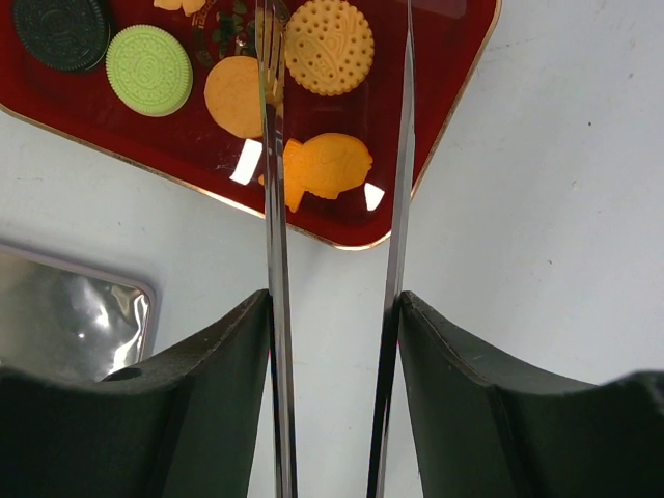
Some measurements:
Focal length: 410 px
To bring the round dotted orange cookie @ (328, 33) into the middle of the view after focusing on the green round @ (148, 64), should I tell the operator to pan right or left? Right.
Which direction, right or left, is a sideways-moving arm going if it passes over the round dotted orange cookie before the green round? Left.
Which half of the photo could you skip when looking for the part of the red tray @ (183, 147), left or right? Right.
